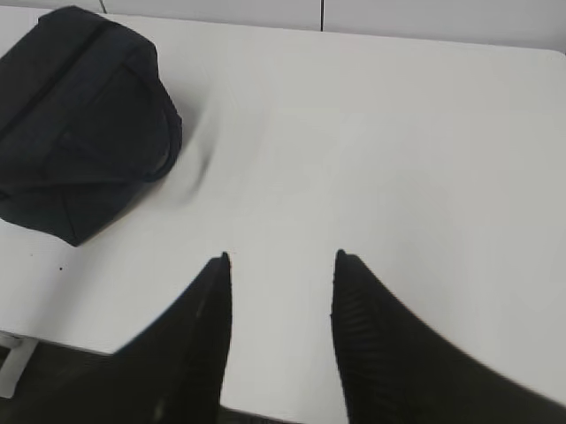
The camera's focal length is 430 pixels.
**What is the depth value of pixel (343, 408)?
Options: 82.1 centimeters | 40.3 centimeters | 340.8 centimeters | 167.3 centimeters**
40.3 centimeters

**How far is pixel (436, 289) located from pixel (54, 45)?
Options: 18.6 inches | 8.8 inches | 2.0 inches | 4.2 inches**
18.6 inches

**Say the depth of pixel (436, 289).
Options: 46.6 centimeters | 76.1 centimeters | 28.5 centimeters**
46.6 centimeters

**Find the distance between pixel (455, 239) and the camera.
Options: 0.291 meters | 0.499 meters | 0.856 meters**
0.499 meters

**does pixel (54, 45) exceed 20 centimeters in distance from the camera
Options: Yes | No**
Yes

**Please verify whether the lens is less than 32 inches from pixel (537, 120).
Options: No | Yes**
Yes

